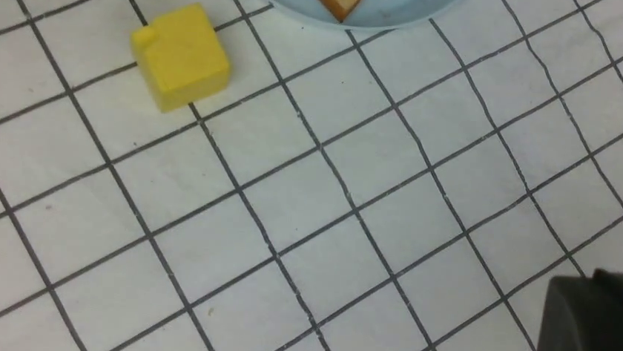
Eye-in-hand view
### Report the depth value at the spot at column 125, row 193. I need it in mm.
Depth: 328 millimetres.

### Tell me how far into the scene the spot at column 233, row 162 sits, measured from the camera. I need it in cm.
About 34.2 centimetres from the camera.

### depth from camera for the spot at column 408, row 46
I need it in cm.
I'd estimate 37.6 centimetres.

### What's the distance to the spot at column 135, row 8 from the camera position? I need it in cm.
34.6 centimetres.

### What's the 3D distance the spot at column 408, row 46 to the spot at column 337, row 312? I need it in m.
I get 0.152 metres.

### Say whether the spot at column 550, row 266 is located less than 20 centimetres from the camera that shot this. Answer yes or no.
No.

